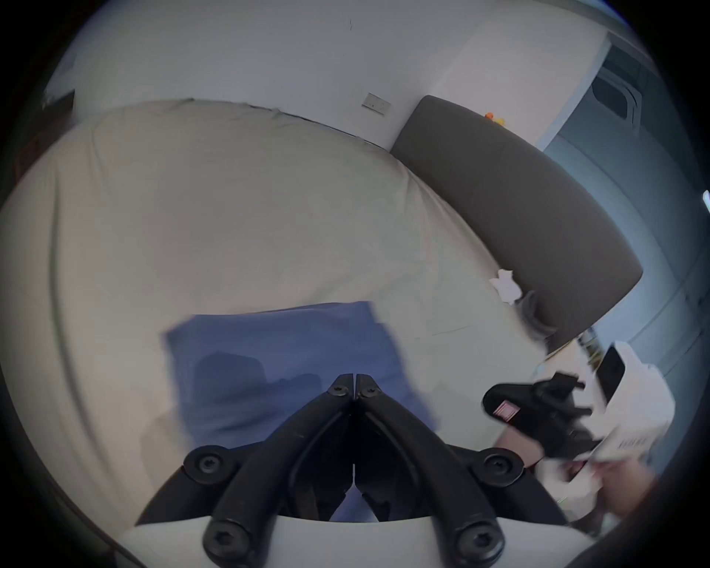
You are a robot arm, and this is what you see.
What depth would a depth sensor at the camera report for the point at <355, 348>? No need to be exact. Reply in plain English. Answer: It's about 0.23 m away.
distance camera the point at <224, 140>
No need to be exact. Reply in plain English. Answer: 0.40 m.
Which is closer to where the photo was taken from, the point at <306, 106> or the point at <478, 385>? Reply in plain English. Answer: Closer: the point at <478, 385>
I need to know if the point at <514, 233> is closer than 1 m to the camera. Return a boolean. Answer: True
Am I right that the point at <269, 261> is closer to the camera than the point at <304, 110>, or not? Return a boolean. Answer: True
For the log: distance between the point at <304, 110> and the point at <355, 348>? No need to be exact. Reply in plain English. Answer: approx 1.29 m
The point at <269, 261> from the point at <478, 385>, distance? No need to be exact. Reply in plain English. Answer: About 0.37 m, straight-line.
